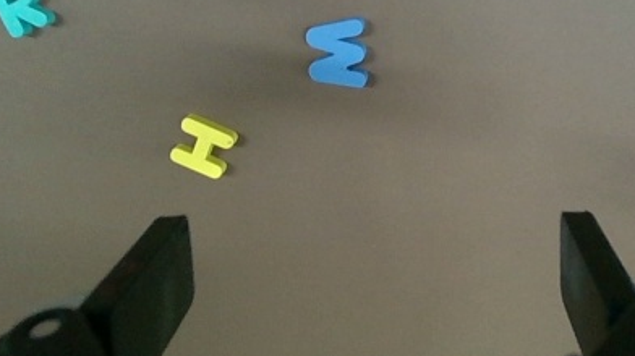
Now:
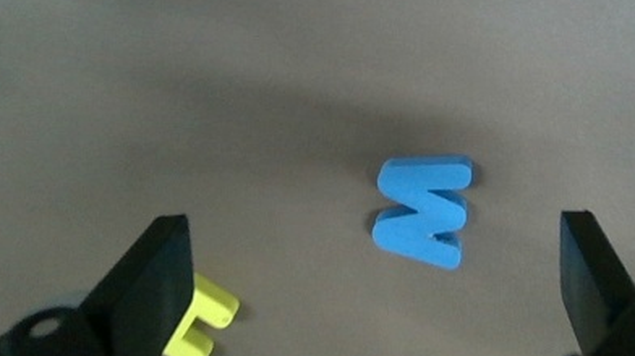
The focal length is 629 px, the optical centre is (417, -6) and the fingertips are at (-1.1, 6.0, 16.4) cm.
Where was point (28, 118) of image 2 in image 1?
[88, 37]
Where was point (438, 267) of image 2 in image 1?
[353, 87]
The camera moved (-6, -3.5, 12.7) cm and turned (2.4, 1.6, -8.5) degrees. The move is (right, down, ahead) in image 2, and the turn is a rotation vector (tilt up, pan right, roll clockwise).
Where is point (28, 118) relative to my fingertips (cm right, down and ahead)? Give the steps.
In image 1: (88, 37)
Lens distortion: small
With the camera's turn undone = (88, 37) rotated by (-2.4, -1.6, 8.5) degrees = (60, 13)
Disparity in y = 13 - 118 = -105 px
Pixels from centre = 13 - (-6) = 19 px
Depth = (focal length · move down - pixels from centre · move ahead) / disparity = (629 · (-3.5) - 19 · 12.7) / (-105) = (-2201.5 - 241.3) / (-105) = -2442.8 / (-105) = 23.3 cm
Right of the camera ≈ -14.6 cm
Down from the camera ≈ 4.7 cm
From the fingertips = (right, down, depth) - fingertips = (-14.6, 4.7, 23.3) - (-1.1, 6.0, 16.4) = (-13.5, -1.3, 6.9) cm
Between the fingers? no
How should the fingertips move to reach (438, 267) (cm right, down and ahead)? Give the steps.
In image 1: (353, 87)
Lens distortion: small
With the camera's turn undone = (353, 87) rotated by (-2.4, -1.6, 8.5) degrees = (320, 102)
Disparity in y = 102 - 267 = -165 px
Pixels from centre = 102 - (-6) = 108 px
Depth = (focal length · move down - pixels from centre · move ahead) / disparity = (629 · (-3.5) - 108 · 12.7) / (-165) = (-2201.5 - 1371.6) / (-165) = -3573.1 / (-165) = 21.7 cm
Right of the camera = (x - centre x) · depth / focal length = (438 - 417) · 21.7 / 629 = 0.7 cm
Down from the camera = (y - centre y) · depth / focal length = (267 - (-6)) · 21.7 / 629 = 9.4 cm
From the fingertips = (right, down, depth) - fingertips = (0.7, 9.4, 21.7) - (-1.1, 6.0, 16.4) = (1.8, 3.4, 5.3) cm
Between the fingers? no
